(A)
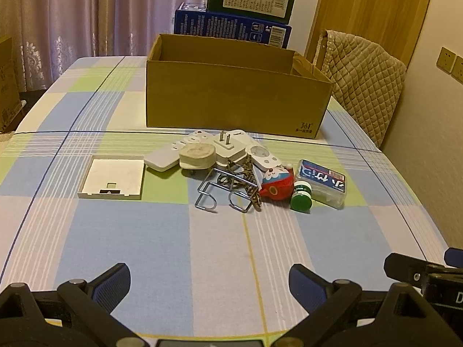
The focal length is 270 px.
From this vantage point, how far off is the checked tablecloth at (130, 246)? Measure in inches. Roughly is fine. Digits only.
12
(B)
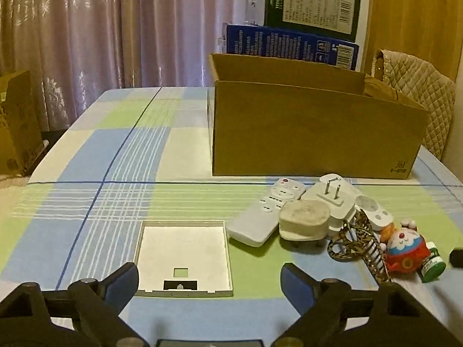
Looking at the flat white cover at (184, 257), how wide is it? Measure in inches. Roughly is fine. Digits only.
4
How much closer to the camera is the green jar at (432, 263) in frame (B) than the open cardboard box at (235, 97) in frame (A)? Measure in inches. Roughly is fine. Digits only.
9
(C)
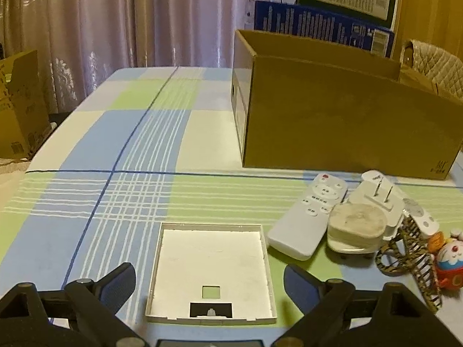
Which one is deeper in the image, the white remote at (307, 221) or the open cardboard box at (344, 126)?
open cardboard box
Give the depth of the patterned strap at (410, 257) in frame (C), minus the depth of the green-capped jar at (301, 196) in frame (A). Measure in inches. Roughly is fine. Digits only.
-7
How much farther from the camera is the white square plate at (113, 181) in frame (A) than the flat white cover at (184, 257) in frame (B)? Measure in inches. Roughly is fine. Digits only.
5
